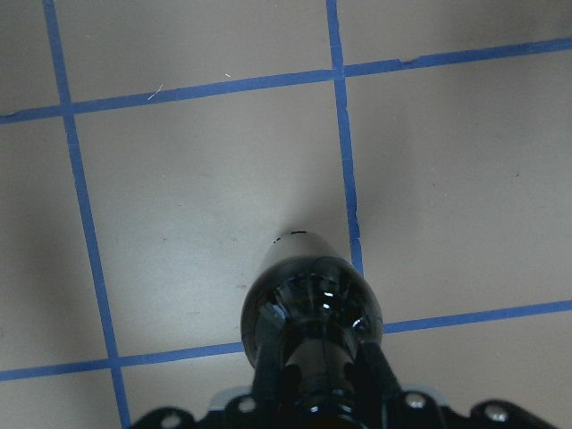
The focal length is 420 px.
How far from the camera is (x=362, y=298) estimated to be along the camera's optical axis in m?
0.219

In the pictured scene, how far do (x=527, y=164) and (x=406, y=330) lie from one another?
190 millimetres

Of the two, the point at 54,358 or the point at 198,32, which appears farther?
the point at 54,358

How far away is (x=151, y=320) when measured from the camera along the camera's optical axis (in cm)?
39.6

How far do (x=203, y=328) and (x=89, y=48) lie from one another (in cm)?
27.2

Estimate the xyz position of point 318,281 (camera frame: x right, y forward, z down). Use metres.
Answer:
(0.016, 0.217, 0.035)

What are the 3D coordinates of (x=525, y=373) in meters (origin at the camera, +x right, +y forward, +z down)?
(0.233, 0.406, 0.156)

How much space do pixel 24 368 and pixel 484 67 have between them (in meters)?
0.514

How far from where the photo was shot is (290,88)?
0.367 m

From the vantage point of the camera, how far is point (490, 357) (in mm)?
404

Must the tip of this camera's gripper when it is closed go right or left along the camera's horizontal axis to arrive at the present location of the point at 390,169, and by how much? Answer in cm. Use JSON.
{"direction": "right", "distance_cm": 8.1}

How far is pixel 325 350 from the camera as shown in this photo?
0.537 feet

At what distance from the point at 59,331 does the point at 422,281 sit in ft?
1.145

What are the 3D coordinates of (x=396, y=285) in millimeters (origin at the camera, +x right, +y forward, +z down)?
(102, 393, 67)

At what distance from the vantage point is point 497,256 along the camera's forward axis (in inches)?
15.34

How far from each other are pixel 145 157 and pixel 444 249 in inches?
11.33

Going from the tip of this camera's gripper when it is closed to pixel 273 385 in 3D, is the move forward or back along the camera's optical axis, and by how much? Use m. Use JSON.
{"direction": "back", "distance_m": 0.034}

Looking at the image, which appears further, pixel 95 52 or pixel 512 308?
pixel 512 308

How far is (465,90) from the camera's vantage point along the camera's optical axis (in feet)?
1.209

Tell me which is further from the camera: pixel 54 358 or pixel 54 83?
pixel 54 358

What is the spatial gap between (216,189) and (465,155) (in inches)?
8.95

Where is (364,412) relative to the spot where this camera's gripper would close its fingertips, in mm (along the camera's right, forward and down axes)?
(12, -33, 3)

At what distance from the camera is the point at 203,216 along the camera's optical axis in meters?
0.382

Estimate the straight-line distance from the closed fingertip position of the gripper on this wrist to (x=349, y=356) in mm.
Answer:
13

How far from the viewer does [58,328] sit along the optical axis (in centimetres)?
39.6
